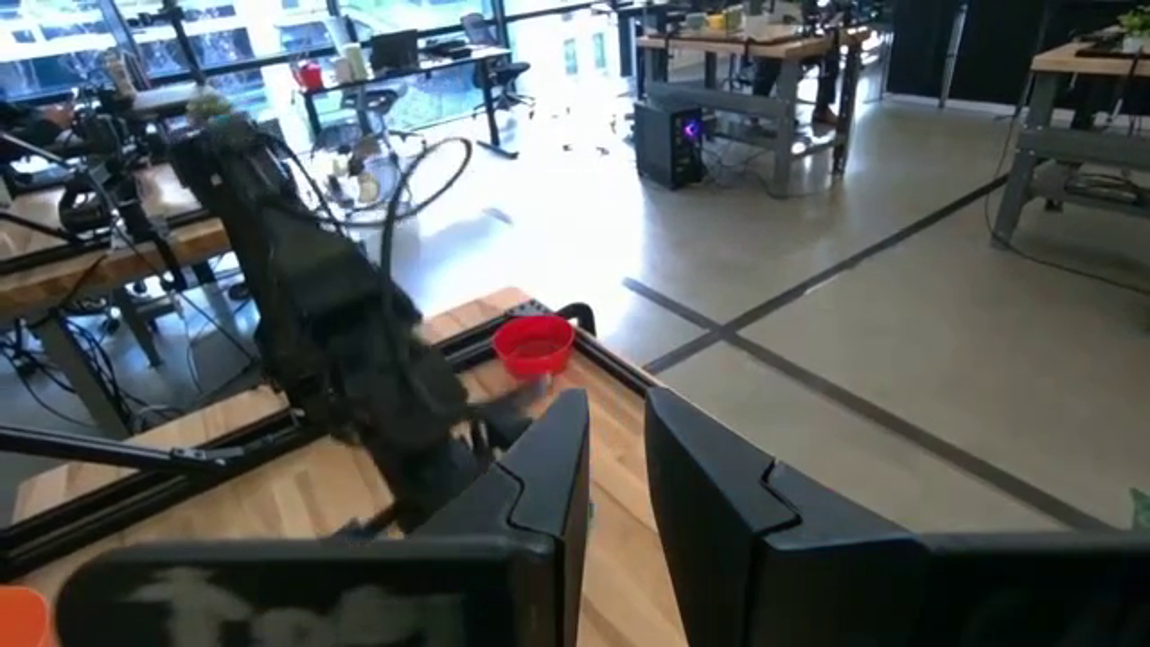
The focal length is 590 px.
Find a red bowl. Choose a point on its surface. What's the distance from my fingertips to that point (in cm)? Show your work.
Where the fingertips would meet: pixel (629, 419), depth ≈ 10.9 cm
Red bowl: pixel (532, 340), depth ≈ 90.7 cm
Forward = object depth − fingertip depth = 90.7 − 10.9 = 79.8 cm
Right of the fingertips ≈ -7.3 cm
Down from the fingertips ≈ 1.4 cm
Distance = √(forward² + right² + down²) = √(79.8² + (-7.3)² + 1.4²) = 80.1 cm
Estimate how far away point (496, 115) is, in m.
5.298
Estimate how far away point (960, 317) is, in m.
2.340
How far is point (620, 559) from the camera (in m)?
0.585
